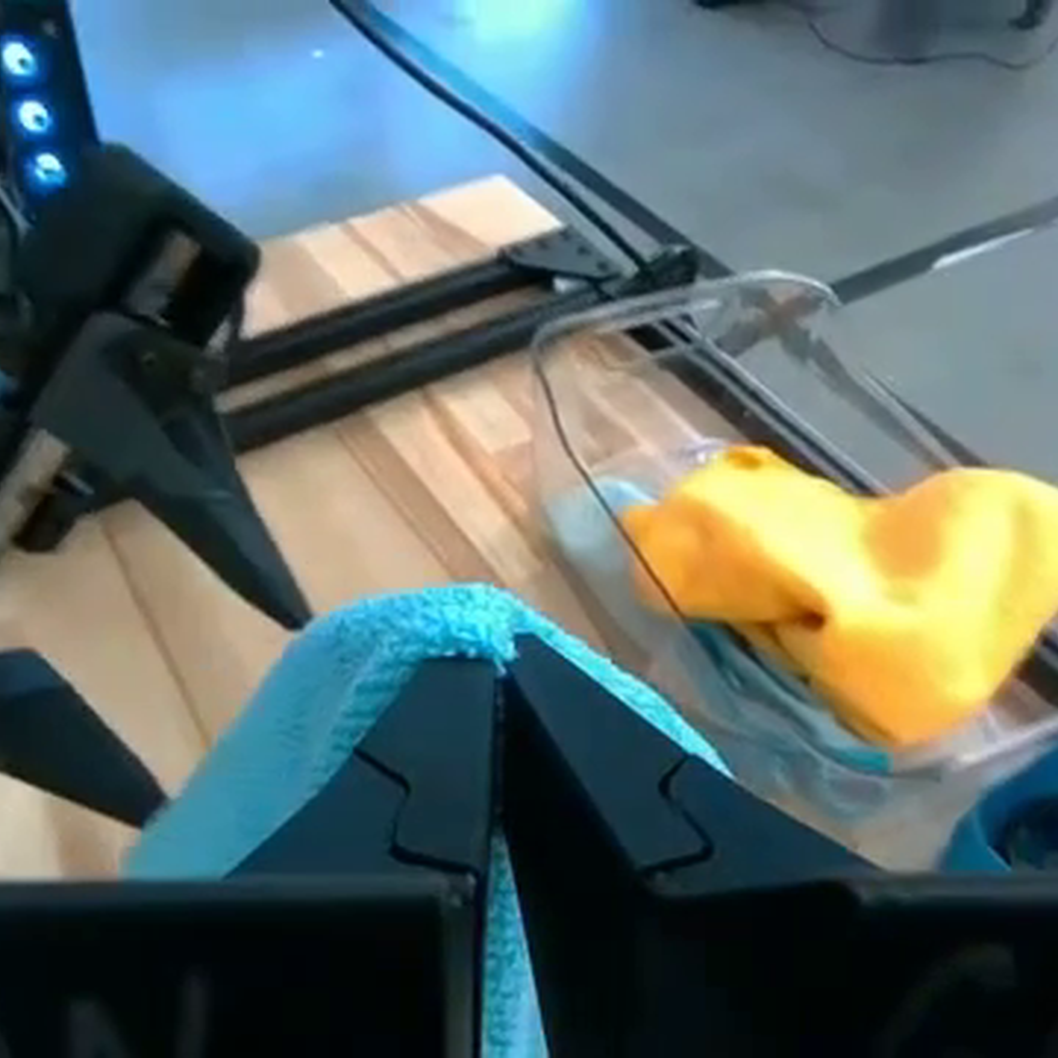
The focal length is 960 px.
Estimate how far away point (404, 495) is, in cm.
52.4
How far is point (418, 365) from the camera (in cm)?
57.6
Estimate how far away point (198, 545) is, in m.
0.21
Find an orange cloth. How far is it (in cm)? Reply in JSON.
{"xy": [903, 589], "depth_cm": 35.4}
